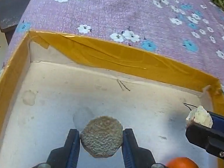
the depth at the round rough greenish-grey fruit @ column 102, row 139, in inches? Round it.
about 4 in
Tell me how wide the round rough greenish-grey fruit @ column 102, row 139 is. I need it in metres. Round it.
about 0.03 m
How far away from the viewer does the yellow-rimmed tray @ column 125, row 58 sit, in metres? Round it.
about 0.18 m
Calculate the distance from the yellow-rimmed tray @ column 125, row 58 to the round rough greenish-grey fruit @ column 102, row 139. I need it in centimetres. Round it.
about 10 cm
